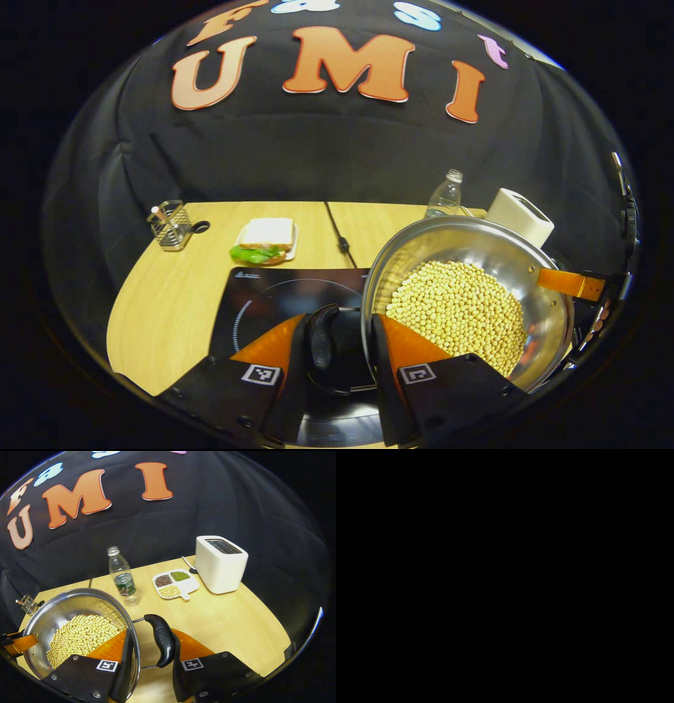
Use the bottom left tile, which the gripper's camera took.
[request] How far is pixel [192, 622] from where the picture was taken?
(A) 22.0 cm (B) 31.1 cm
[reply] (B) 31.1 cm
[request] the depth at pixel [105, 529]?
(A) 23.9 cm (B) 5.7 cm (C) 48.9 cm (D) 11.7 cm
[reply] (C) 48.9 cm
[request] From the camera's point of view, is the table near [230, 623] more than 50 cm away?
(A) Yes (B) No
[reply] (B) No
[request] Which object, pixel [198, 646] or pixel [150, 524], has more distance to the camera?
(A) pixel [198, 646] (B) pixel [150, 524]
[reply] (B) pixel [150, 524]
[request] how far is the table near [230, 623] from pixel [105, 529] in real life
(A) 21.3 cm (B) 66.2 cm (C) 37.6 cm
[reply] (B) 66.2 cm
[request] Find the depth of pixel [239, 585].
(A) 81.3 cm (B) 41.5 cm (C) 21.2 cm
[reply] (B) 41.5 cm
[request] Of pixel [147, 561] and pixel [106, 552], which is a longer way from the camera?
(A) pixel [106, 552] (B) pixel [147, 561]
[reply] (B) pixel [147, 561]
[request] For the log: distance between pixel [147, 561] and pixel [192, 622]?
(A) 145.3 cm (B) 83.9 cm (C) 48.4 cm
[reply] (C) 48.4 cm
